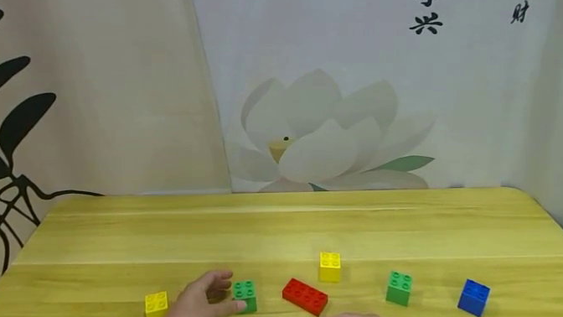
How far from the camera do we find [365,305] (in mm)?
649

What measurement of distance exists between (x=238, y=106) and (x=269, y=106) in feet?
0.19

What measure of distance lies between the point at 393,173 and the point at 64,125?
66.1cm

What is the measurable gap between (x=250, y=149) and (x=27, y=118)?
41.8 cm

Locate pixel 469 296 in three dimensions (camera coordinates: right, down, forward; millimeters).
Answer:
(265, 213, 626)

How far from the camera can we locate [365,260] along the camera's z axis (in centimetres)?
71.9

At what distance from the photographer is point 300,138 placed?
790 mm

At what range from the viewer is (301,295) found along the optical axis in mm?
644

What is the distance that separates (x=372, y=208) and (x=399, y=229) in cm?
6.9

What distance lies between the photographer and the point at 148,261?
70.7 cm

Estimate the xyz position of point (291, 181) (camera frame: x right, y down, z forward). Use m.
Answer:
(0.020, 0.050, 0.864)

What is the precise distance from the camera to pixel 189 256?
2.355 ft

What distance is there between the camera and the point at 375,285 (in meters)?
0.68

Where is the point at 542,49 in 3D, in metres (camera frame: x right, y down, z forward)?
(0.441, -0.206, 0.691)

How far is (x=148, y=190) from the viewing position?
0.86 metres

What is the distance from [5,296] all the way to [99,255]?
148 millimetres

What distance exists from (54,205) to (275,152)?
1.573ft

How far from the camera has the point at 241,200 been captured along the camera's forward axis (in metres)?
0.85
